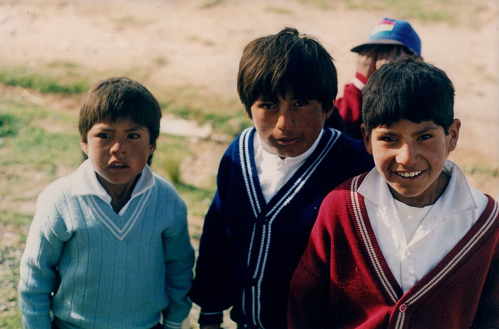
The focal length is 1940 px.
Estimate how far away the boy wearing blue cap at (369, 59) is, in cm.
364.9
